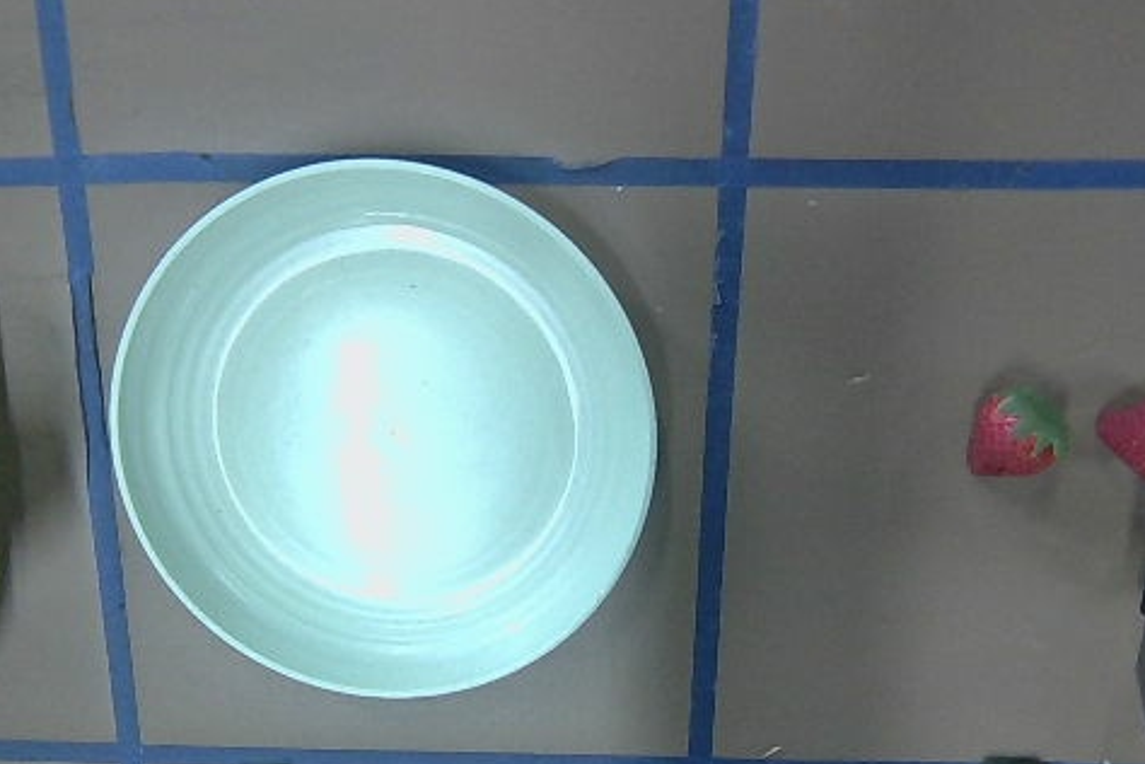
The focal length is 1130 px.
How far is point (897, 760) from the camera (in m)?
0.46
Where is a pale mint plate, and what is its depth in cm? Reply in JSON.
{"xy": [385, 421], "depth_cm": 42.3}
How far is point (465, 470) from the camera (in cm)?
42.7
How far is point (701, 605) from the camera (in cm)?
44.6
